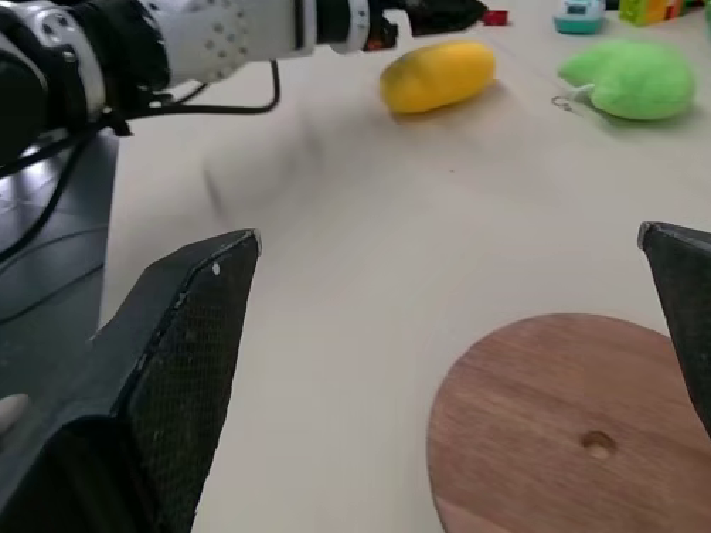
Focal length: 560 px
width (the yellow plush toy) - 5.4 centimeters.
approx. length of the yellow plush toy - 10.7 centimeters.
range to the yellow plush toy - 47.8 centimeters.
